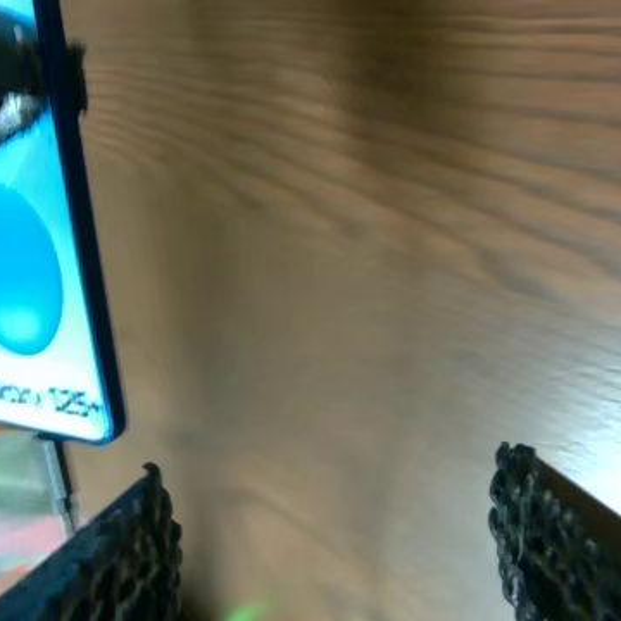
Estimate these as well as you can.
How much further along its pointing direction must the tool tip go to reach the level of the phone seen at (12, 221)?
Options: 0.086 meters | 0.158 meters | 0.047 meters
0.086 meters
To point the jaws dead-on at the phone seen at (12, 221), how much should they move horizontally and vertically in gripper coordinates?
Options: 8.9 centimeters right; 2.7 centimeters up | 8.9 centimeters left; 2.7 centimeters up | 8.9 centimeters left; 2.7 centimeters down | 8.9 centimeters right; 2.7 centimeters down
8.9 centimeters left; 2.7 centimeters up
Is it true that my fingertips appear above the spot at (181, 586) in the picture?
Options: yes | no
yes
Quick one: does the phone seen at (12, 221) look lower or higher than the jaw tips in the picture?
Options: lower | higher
higher
